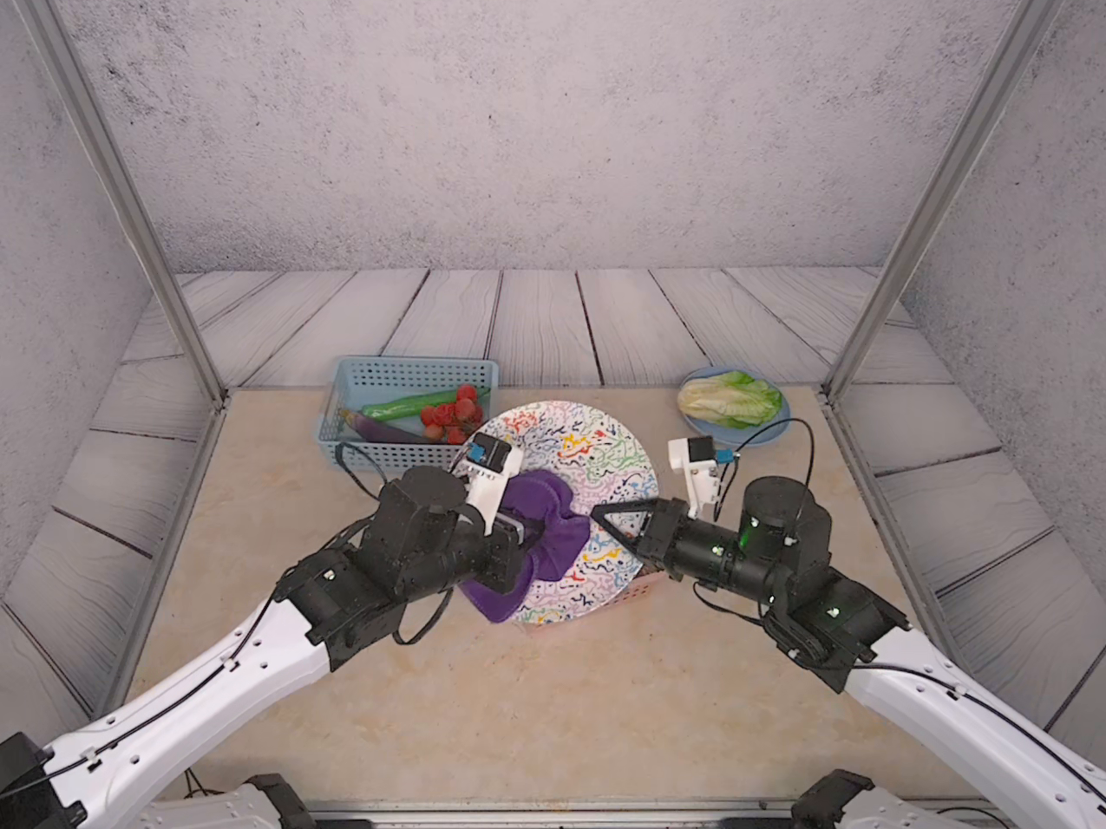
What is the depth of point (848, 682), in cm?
52.9
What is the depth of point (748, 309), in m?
1.145
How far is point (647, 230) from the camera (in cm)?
102.8
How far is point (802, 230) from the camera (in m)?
1.024
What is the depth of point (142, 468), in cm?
100.9
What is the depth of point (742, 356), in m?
1.228
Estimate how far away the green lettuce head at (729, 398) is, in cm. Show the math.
True size ≈ 17.7 cm
Edges: (679, 385), (779, 410)
Size in the image = √((779 - 679)² + (410 - 385)²) = 103 px
Focal length ≈ 660 px
Depth = focal length · true size / size in the image = 660 · 17.7 / 103 = 113.4 cm
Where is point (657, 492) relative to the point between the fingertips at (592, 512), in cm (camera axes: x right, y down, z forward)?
6.6, -2.4, -1.6
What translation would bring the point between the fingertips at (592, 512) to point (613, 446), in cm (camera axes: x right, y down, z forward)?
2.8, -7.2, 2.4
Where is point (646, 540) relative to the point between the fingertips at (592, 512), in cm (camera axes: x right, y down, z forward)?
3.9, 1.7, -8.2
